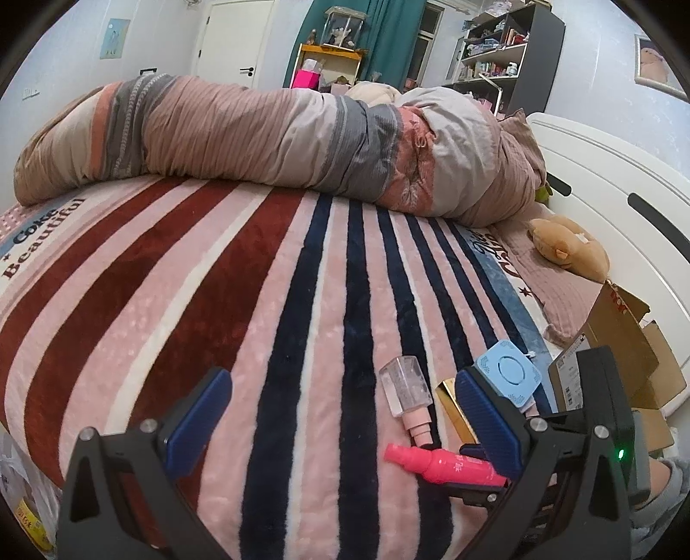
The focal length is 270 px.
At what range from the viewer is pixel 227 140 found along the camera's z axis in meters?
0.43

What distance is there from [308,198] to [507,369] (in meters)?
0.50

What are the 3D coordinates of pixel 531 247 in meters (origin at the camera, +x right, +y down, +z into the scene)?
(0.490, -0.114, 0.557)

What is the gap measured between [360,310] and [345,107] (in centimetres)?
46.1

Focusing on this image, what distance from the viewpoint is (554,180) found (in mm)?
821

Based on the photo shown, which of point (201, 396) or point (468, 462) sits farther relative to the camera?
point (468, 462)

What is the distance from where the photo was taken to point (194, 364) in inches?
8.13

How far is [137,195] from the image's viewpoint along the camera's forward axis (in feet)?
1.30

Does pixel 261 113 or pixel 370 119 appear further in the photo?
pixel 370 119

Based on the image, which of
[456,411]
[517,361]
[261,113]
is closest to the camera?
[456,411]

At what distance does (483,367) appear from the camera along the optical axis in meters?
0.25

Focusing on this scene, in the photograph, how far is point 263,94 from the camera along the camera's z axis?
42.6cm

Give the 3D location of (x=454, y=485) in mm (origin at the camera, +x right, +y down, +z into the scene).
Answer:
(88, 155, 155)

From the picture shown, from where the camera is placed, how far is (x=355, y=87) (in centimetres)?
161.0

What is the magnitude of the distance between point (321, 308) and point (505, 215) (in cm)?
62.7

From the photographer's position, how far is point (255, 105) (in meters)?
0.41

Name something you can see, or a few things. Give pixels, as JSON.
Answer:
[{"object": "cardboard box", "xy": [621, 358]}]

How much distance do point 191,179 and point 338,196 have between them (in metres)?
0.36
